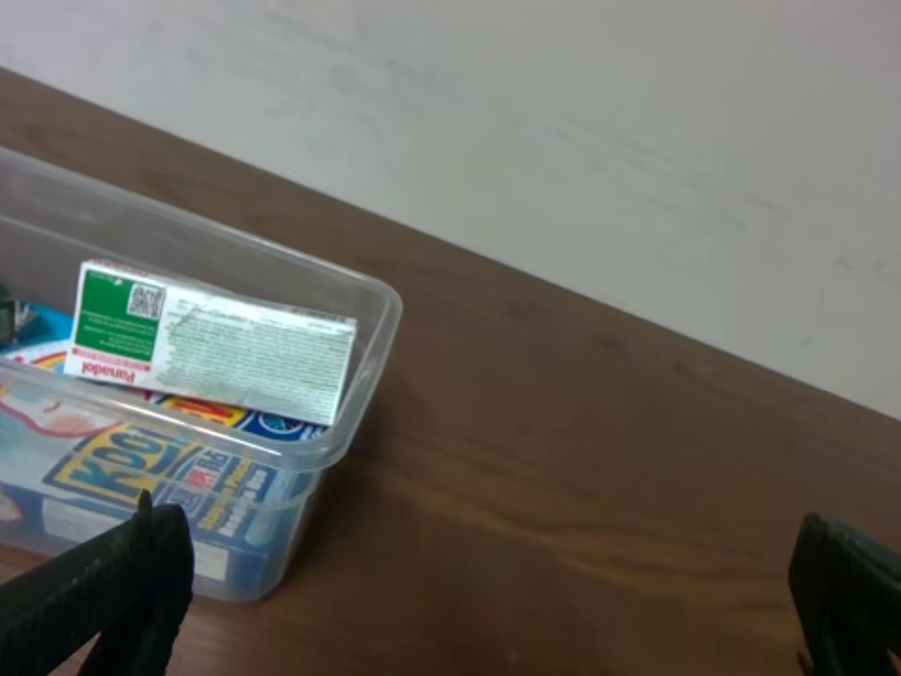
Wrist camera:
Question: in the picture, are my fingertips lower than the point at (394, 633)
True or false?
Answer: False

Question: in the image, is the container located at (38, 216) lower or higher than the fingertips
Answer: Higher

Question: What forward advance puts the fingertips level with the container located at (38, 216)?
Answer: 207 millimeters

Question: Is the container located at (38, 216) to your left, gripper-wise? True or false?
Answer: True

